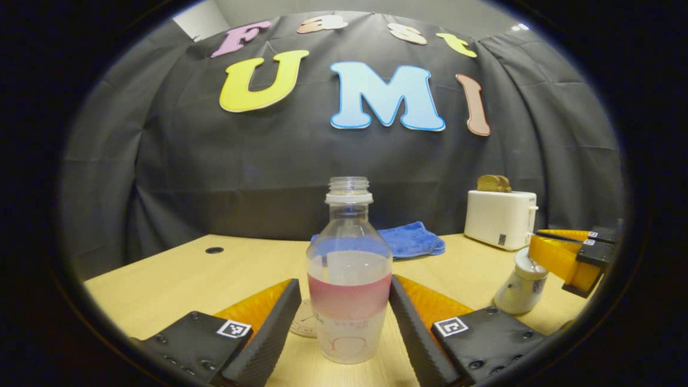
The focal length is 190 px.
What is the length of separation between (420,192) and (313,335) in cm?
50.0

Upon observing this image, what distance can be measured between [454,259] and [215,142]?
83.1cm

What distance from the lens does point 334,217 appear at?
0.133 m

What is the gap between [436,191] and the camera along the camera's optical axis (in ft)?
1.773

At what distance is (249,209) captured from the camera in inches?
21.89

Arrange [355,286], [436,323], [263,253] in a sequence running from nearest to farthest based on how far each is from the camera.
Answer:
[436,323]
[355,286]
[263,253]

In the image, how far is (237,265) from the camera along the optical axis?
1.225 feet

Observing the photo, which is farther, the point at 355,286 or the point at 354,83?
the point at 354,83

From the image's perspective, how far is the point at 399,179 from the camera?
0.537 m

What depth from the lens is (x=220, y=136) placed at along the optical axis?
1.767 ft

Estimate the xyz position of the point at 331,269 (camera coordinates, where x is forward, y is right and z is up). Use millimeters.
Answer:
(114, -8, -56)

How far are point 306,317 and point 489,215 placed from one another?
519mm

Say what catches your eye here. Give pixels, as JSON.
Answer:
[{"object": "table", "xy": [167, 282]}, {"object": "uncapped water bottle", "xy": [349, 276]}, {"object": "teapot", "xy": [522, 286]}]

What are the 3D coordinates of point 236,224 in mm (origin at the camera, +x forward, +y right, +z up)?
(566, -368, -120)

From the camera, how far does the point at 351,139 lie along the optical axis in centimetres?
52.7

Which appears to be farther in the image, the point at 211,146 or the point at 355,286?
the point at 211,146

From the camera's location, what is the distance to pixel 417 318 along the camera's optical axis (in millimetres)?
77

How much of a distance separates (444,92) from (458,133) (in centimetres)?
18.6
